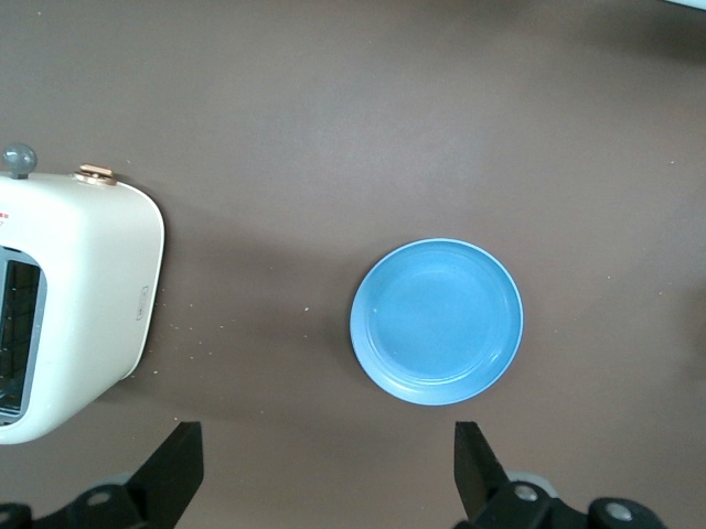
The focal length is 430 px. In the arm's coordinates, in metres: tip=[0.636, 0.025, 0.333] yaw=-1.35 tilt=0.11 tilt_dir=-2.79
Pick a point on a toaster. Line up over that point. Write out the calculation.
Toaster: at (82, 234)
Going straight down, the gripper lands at: (343, 266)
Gap right in the image ≈ -0.203 m
Gap up in the image ≈ 0.060 m
Image right, in the arm's axes = (cos(yaw), sin(yaw)) = (cos(-1.35), sin(-1.35)) = (0.219, -0.976)
Image up, in the arm's axes = (-sin(yaw), cos(yaw)) = (0.976, 0.219)
Move = gap right × image right + gap up × image up = -0.203 × (0.219, -0.976) + 0.060 × (0.976, 0.219) = (0.014, 0.211) m
Goal = tip + move = (0.636, 0.025) + (0.014, 0.211) = (0.650, 0.236) m
Length of the move = √(0.014² + 0.211²) = 0.211 m
Lined up already (within 0.02 m)? 0.211 ≥ 0.02, so no
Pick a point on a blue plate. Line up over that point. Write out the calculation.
Blue plate: at (437, 311)
Going straight down, the gripper lands at: (343, 266)
Gap right in the image ≈ 0.109 m
Gap up in the image ≈ -0.056 m
Image right, in the arm's axes = (cos(yaw), sin(yaw)) = (cos(-1.35), sin(-1.35)) = (0.219, -0.976)
Image up, in the arm's axes = (-sin(yaw), cos(yaw)) = (0.976, 0.219)
Move = gap right × image right + gap up × image up = 0.109 × (0.219, -0.976) + (-0.056) × (0.976, 0.219) = (-0.031, -0.119) m
Goal = tip + move = (0.636, 0.025) + (-0.031, -0.119) = (0.605, -0.094) m
Length of the move = √((-0.031)² + (-0.119)²) = 0.123 m
Lined up already (within 0.02 m)? 0.123 ≥ 0.02, so no
